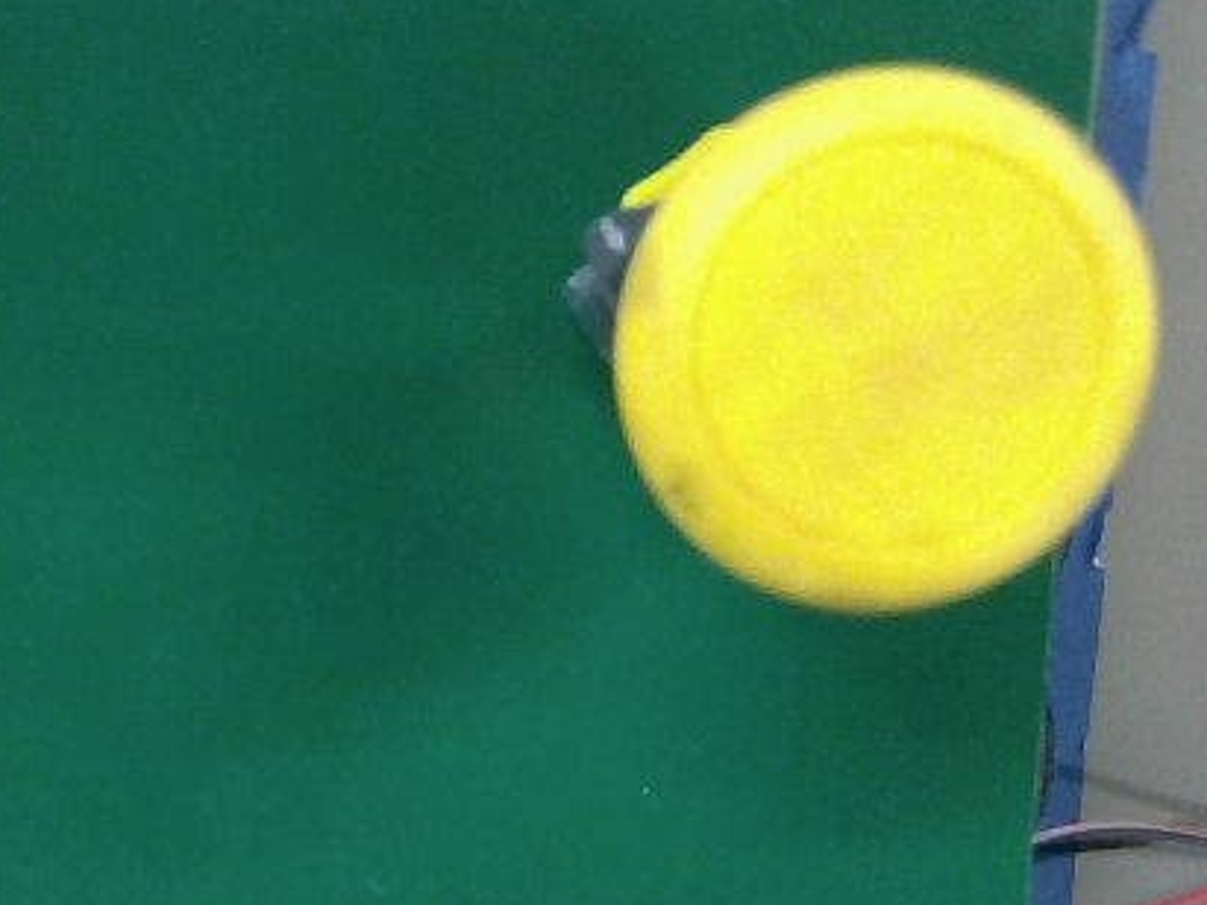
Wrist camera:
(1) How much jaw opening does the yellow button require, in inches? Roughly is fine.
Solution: 2 in
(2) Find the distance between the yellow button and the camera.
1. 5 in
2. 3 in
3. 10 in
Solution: 1
